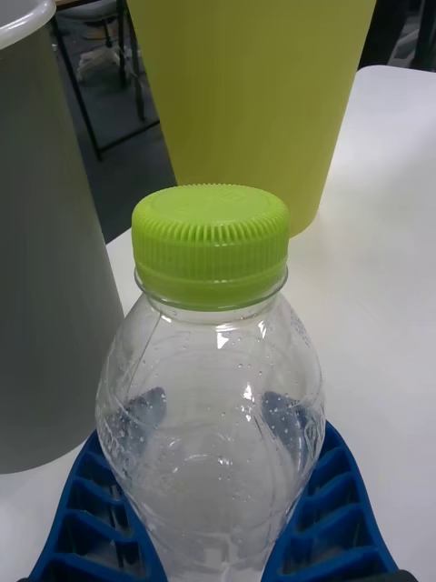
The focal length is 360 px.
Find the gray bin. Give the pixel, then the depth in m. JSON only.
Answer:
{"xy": [44, 273], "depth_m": 0.157}

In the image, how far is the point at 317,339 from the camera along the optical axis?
0.298 m

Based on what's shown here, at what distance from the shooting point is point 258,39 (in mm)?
224

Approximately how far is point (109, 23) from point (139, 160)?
1720mm

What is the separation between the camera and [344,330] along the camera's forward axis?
0.301 m

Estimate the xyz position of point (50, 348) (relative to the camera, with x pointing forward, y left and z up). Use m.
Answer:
(0.181, 0.084, -0.028)

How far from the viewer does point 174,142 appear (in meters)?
0.323

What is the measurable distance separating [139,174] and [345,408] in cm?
187.7

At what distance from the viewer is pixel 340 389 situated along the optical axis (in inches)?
10.51

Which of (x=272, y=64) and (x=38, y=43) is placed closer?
(x=38, y=43)

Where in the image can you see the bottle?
[214, 391]

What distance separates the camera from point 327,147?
0.318 metres

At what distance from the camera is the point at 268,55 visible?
232mm

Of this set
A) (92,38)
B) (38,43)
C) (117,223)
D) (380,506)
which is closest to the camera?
(38,43)

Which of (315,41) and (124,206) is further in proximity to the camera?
(124,206)

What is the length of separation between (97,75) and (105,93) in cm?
50.2

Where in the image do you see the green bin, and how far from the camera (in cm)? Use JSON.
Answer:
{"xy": [245, 91], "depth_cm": 25.2}

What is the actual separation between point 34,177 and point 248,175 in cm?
20.8

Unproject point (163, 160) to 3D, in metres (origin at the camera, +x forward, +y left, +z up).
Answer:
(1.994, 0.300, 0.739)

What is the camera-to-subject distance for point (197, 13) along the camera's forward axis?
0.217m
